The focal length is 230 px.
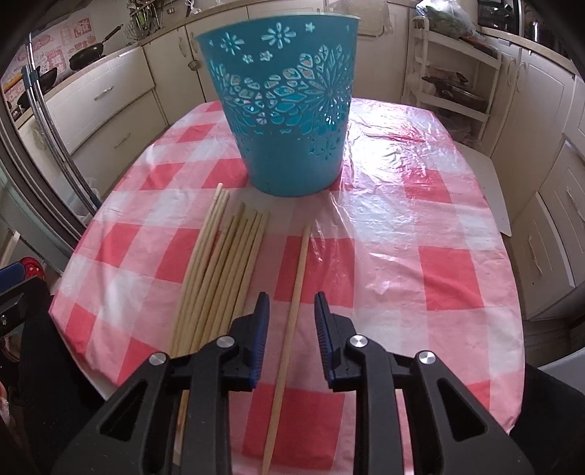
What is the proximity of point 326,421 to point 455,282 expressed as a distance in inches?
5.37

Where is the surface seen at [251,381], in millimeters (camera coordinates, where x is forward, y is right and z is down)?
(66, -14, 47)

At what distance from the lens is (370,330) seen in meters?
0.132

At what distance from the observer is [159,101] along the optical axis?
109.0 cm

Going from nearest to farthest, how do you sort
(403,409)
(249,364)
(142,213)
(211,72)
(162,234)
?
(249,364)
(403,409)
(211,72)
(162,234)
(142,213)

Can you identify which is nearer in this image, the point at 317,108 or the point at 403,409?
the point at 403,409

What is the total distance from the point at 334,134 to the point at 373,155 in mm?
100

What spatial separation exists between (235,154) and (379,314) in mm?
246

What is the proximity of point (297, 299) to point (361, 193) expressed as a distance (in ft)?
0.395

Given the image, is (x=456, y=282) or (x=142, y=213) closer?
(x=456, y=282)

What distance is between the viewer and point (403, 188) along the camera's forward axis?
0.206m

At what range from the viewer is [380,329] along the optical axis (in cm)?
13.2

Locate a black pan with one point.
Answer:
(88, 57)

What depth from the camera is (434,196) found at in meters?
0.196

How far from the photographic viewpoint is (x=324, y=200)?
0.669 ft

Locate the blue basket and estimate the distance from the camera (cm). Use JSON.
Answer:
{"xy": [285, 110], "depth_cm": 13.2}

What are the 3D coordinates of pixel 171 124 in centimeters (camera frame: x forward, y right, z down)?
(125.7, -85.6, -85.1)

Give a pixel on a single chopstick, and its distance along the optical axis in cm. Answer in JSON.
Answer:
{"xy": [296, 289], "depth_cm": 15.6}

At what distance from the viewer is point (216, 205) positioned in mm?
214

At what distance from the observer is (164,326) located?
0.144 metres
